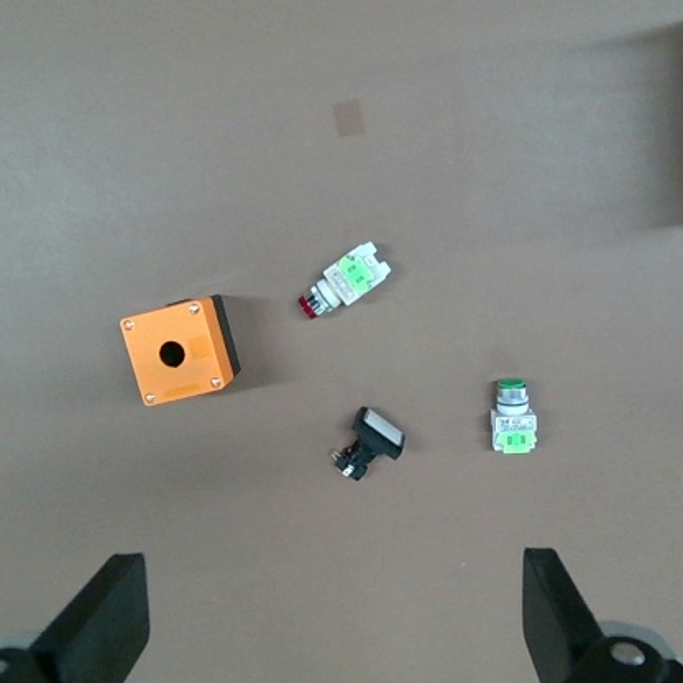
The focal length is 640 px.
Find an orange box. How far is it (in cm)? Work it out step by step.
Pixel: (179, 343)
Edges: (132, 364), (230, 337)
Apparent size = √((230 - 132)² + (364 - 337)²) = 102 px
True size ≈ 8.4 cm
Distance = focal length × true size / apparent size = 640 × 8.4 / 102 = 52.7 cm
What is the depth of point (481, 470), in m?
0.603
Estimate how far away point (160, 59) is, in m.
0.552
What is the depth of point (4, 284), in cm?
58.3
